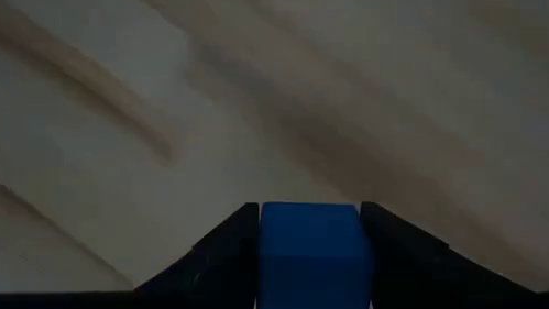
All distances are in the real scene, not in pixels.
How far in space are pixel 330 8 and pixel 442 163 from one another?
0.306 ft

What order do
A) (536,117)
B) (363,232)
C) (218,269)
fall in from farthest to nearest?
1. (536,117)
2. (363,232)
3. (218,269)

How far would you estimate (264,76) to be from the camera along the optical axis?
182mm

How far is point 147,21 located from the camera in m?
0.19

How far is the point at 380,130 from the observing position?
176mm

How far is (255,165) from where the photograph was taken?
18.7 cm

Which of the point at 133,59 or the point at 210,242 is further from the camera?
the point at 133,59

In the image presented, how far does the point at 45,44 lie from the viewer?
19.9 centimetres

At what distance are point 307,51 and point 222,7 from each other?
0.161 ft

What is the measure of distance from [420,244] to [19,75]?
0.23 m

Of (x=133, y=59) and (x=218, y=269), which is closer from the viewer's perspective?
(x=218, y=269)

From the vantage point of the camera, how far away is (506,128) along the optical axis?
0.17 meters

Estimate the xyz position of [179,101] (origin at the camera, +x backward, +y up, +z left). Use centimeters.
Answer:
(-19.0, 2.8, 5.0)

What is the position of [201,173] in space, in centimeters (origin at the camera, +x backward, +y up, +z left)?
(-19.2, -1.0, 3.9)

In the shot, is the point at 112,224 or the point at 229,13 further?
the point at 112,224

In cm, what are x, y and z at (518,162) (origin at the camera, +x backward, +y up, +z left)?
(-16.7, -0.4, -11.6)

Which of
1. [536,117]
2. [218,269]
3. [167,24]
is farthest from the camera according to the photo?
[167,24]

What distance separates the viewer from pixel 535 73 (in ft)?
0.53

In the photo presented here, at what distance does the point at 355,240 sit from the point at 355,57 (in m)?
0.11

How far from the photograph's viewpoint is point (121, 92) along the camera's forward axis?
0.640 ft

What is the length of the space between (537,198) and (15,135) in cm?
28.1

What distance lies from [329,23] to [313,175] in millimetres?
76

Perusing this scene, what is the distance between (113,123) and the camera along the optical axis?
0.648 feet
